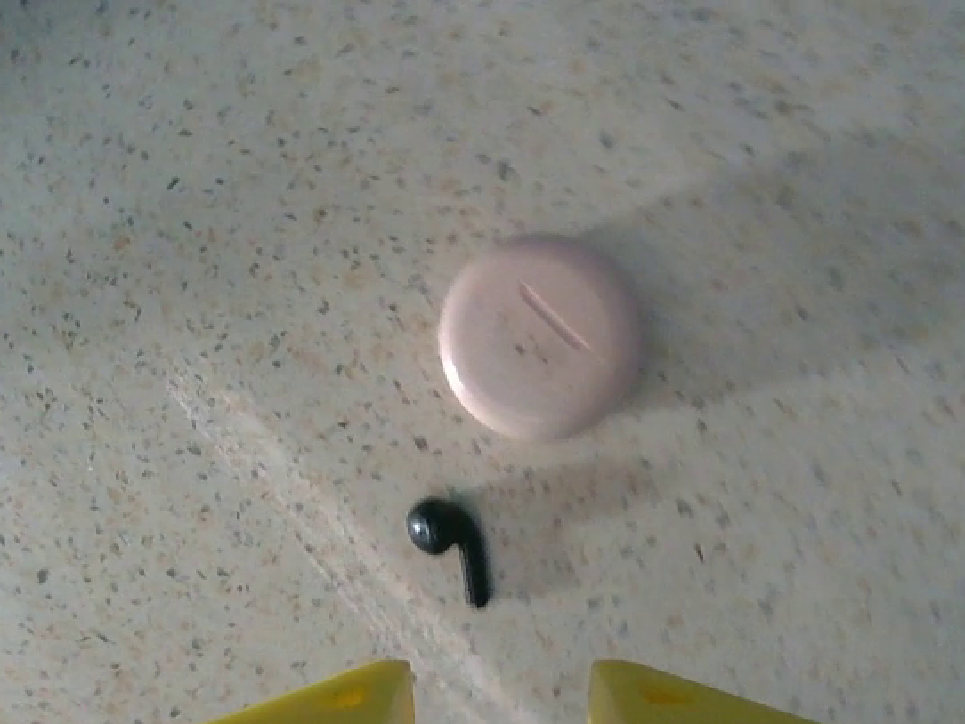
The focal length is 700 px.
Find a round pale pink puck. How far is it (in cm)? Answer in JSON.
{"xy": [540, 335], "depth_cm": 15.9}
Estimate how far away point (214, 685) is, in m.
0.21
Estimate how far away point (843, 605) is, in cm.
17.0
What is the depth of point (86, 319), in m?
0.21
